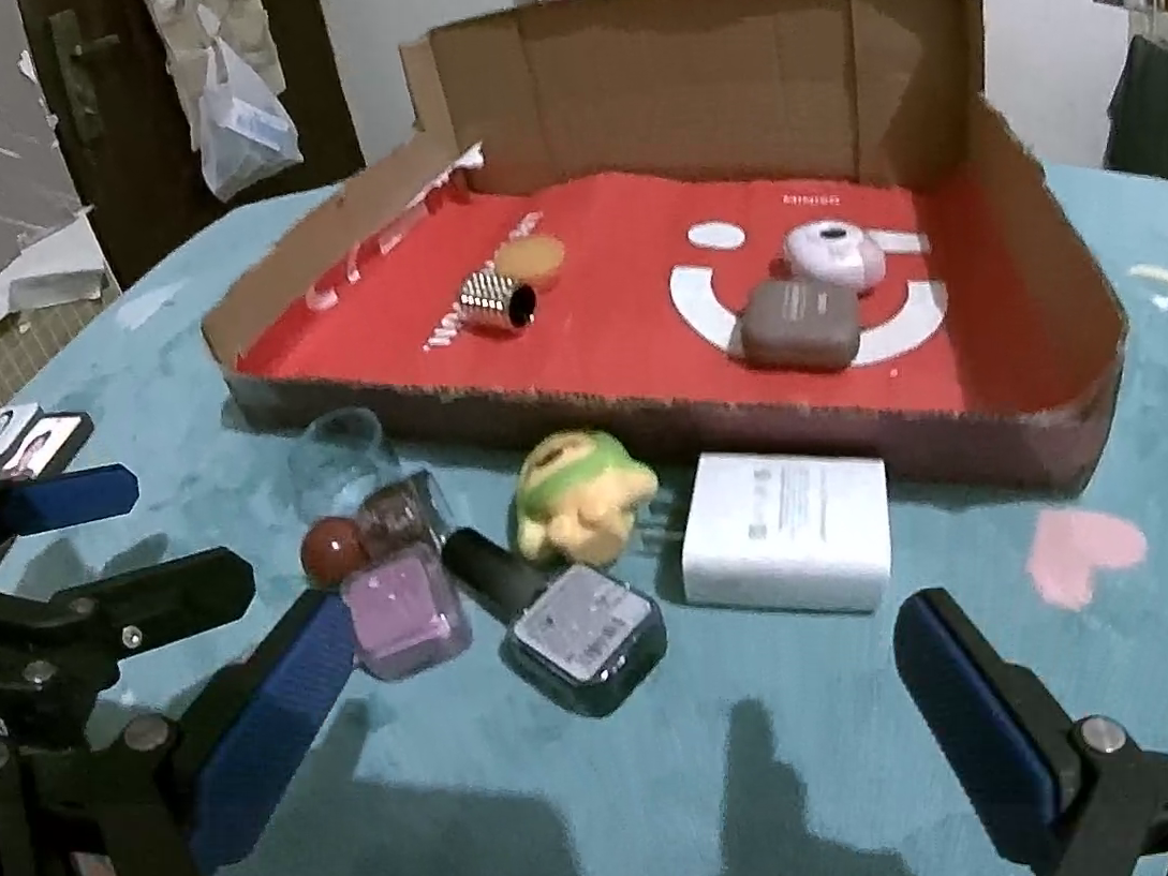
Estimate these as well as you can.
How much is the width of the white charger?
Approximately 58 mm.

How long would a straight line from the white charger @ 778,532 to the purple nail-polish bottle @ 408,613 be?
Approximately 109 mm.

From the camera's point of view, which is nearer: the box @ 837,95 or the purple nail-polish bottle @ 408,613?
The purple nail-polish bottle.

